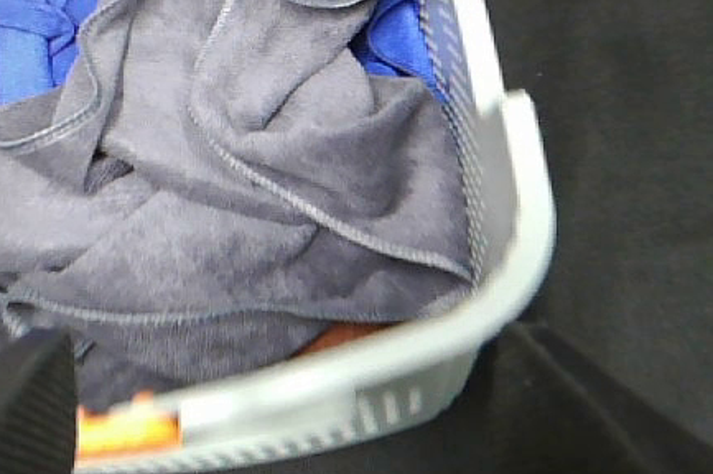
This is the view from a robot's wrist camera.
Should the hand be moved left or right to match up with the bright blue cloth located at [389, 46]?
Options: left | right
right
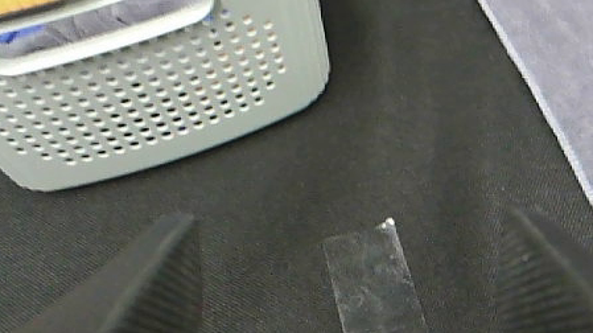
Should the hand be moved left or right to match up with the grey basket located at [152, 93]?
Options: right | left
left
